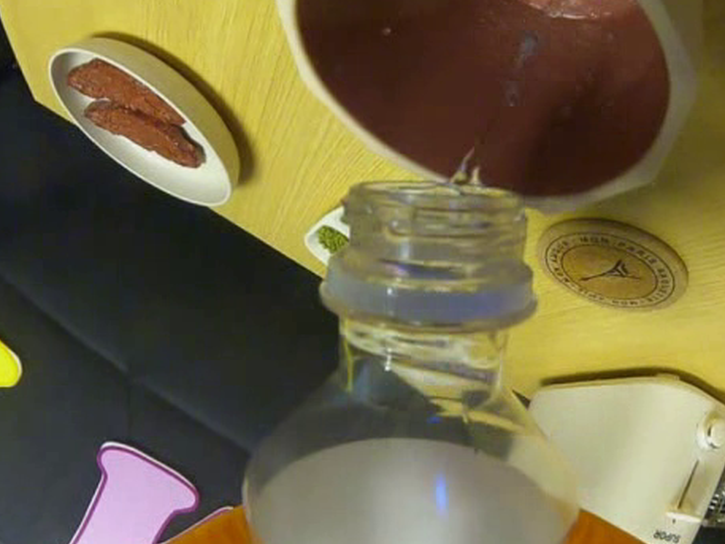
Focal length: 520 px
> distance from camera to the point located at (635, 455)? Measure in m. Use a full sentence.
The distance between the lens and the point located at (635, 455) is 0.328 meters.
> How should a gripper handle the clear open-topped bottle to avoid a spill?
Hold it gently but firmly around the body and keep it upright unless you mean to pour.
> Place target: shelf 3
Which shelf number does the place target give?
The place target gives shelf 3.
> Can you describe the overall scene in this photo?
A clear, uncapped bottle with an orange band is close to the camera, in front of a bowl with a dark reddish-brown inside. Behind them on a light wood-grain table are an oval white dish holding two reddish-brown pieces, a small dish of something green, a round tan disc with printed text, and a white appliance. A dark area to the left has parts of pink and yellow objects in it.
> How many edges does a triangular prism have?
A triangular prism has nine edges.
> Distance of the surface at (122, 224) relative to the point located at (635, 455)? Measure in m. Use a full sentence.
The point located at (635, 455) and the surface at (122, 224) sit about 0.682 meters from each other.
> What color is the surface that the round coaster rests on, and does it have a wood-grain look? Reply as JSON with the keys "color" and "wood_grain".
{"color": "light yellow", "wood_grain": true}
